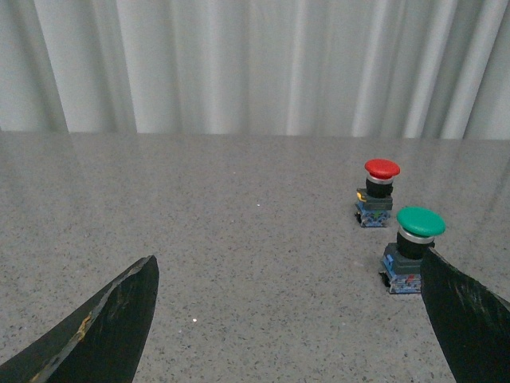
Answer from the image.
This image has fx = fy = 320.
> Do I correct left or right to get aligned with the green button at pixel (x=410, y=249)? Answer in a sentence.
Horizontally, the green button at pixel (x=410, y=249) is offset from the gripper to the right.
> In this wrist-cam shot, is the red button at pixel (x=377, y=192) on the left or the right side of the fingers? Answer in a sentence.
The side of the gripper that the red button at pixel (x=377, y=192) is on is the right.
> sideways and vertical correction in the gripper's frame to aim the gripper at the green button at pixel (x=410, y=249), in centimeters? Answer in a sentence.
To center the green button at pixel (x=410, y=249) on the tool axis, the gripper moves 12.8cm right and 10.9cm down.
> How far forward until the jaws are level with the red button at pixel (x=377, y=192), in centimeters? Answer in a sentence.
Along the gripper's pointing direction, the red button at pixel (x=377, y=192) lies ahead of the fingertips by 24.5cm.
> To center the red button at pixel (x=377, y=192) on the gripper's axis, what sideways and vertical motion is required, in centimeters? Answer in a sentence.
To line the gripper up with the red button at pixel (x=377, y=192) in its own frame, it should move 13.5cm right and 11.2cm down.
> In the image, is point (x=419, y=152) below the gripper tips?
No.
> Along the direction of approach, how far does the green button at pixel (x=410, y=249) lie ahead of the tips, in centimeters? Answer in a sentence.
The gripper's remaining advance to be level with the green button at pixel (x=410, y=249) is 13.9cm.
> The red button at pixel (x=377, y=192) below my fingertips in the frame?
No.
